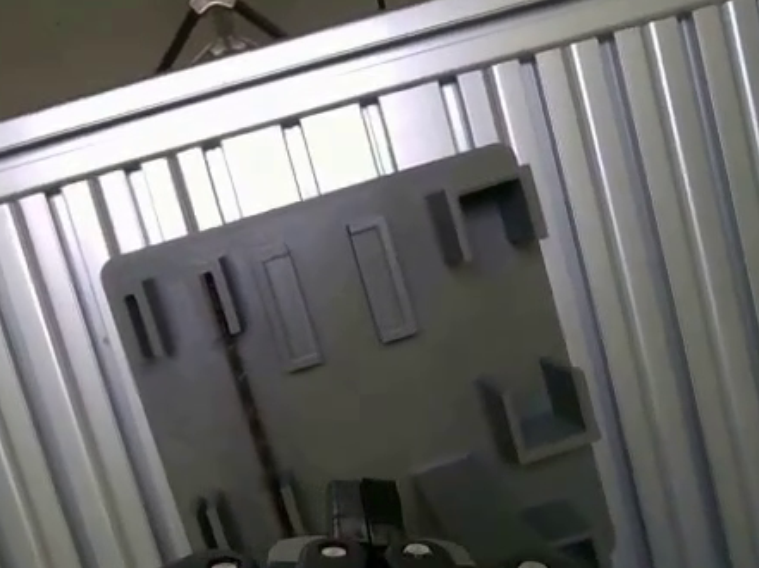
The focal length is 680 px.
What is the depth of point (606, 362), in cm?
34.1
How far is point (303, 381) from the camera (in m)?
0.33
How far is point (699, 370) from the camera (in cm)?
34.2
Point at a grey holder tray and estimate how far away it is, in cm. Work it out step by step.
Position in the image: (382, 310)
Edges: (165, 462), (563, 347)
Size in pixels = √((563 - 165)² + (462 - 347)²) = 414 px
Physical size ≈ 20.3 cm
Distance from the camera = focal length × physical size / size in pixels = 680 × 20.3 / 414 = 33.3 cm
